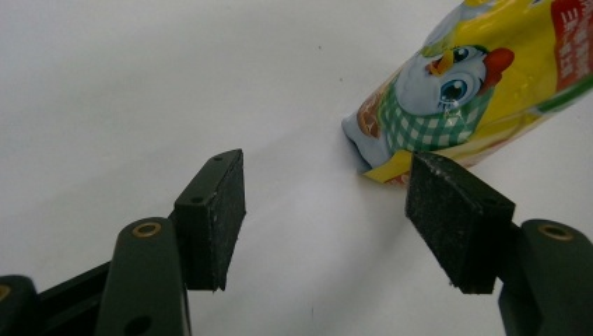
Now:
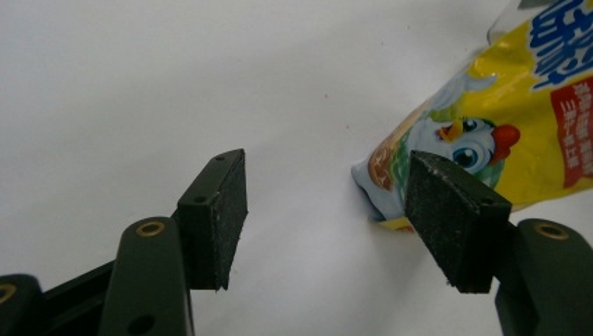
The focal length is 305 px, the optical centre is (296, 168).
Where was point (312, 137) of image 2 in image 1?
[302, 88]
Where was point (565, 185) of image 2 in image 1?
[557, 101]
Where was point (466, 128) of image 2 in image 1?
[457, 58]
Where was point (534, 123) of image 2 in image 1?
[531, 42]
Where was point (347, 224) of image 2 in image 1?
[334, 176]
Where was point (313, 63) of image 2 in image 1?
[308, 14]
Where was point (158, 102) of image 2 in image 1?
[140, 45]
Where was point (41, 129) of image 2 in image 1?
[15, 65]
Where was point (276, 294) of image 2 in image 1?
[254, 240]
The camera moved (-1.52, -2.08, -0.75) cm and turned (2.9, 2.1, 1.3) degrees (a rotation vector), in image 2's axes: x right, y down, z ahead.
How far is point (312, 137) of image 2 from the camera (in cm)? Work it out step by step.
Same point in image 1: (302, 88)
Lens distortion: small
With the camera's turn undone = (302, 88) rotated by (-2.9, -2.1, -1.3) degrees = (289, 104)
Disparity in y = 104 − 137 = -33 px
Pixels from centre = 104 − 168 = -64 px
Depth = (focal length × move down − pixels from centre × move ahead) / disparity = (305 × (-2.08) − (-64) × (-0.75)) / (-33) = (-634.4 − 48) / (-33) = -682.4 / (-33) = 20.7 cm
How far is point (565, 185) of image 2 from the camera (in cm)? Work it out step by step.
Same point in image 1: (557, 101)
Lens distortion: small
With the camera's turn undone = (557, 101) rotated by (-2.9, -2.1, -1.3) degrees = (534, 113)
Disparity in y = 113 − 185 = -72 px
Pixels from centre = 113 − 168 = -55 px
Depth = (focal length × move down − pixels from centre × move ahead) / disparity = (305 × (-2.08) − (-55) × (-0.75)) / (-72) = (-634.4 − 41.25) / (-72) = -675.65 / (-72) = 9.4 cm
